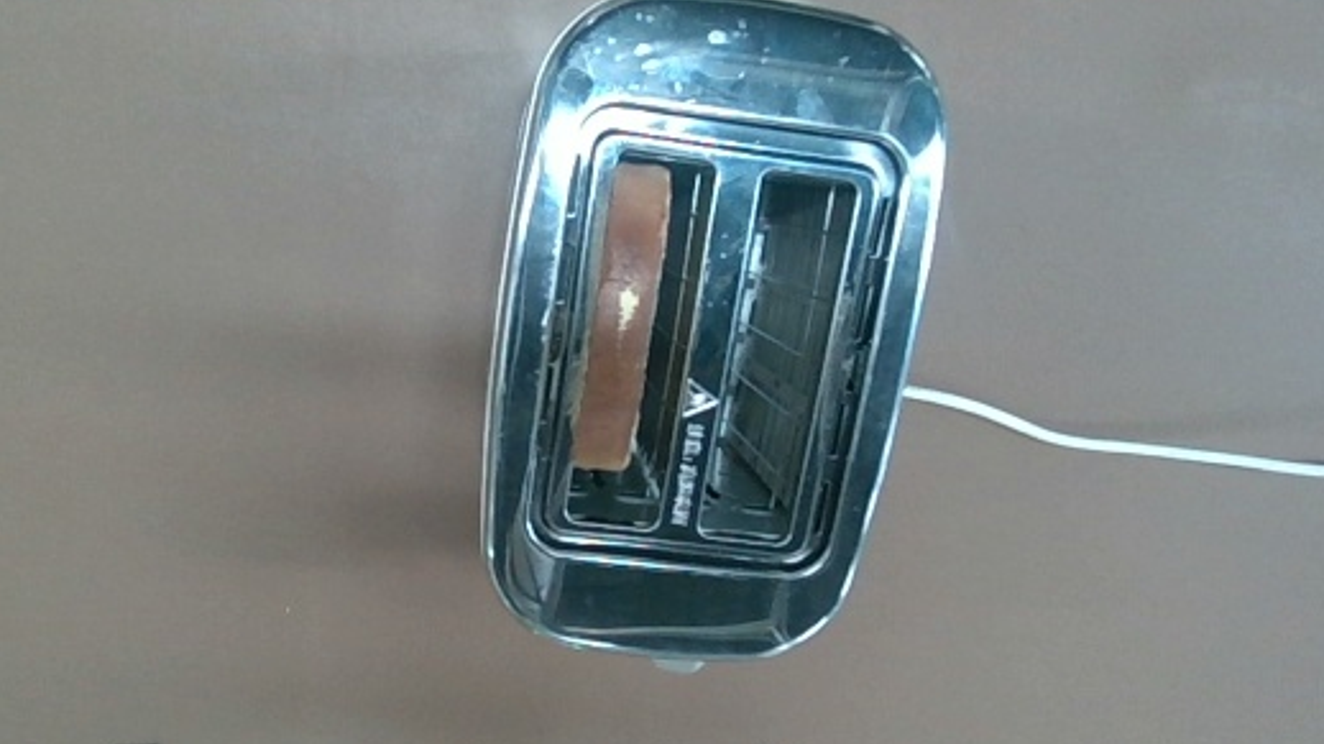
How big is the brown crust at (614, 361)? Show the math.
Real size ~ 10.2 cm
Opposite edges: (598, 468), (646, 165)
Size in the image = sqrt((646 - 598)**2 + (468 - 165)**2) = 307 px
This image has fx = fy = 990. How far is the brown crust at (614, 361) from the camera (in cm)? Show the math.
Depth = focal length * real size / size in the image = 990 * 10.2 / 307 = 32.9 cm
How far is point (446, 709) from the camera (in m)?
0.596
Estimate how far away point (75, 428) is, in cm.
54.6
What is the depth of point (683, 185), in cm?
35.9
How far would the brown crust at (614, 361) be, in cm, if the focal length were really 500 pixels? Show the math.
Depth = focal length * real size / size in the image = 500 * 10.2 / 307 = 16.6 cm
